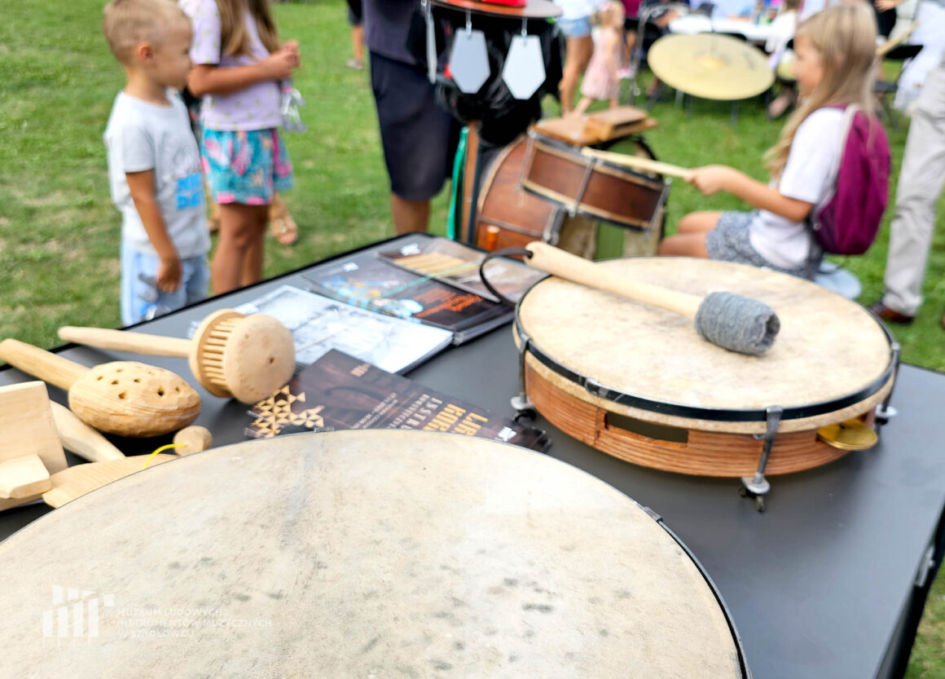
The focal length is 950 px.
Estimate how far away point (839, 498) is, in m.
1.30
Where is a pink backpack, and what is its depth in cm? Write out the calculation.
Pixel: (856, 188)
Endpoints: (841, 253), (872, 116)
Size in pixels = sqrt((872 - 841)^2 + (253 - 116)^2) = 140 px
Physical size ≈ 31.8 cm
Distance = focal length * physical size / size in pixels = 950 * 31.8 / 140 = 215.8 cm
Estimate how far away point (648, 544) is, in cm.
103.2
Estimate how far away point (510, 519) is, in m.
1.05
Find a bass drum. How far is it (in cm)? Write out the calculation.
Pixel: (547, 216)
Endpoints: (480, 195), (657, 242)
Size in pixels = sqrt((657 - 480)^2 + (242 - 195)^2) = 183 px
Physical size ≈ 48.0 cm
Distance = focal length * physical size / size in pixels = 950 * 48.0 / 183 = 249.2 cm
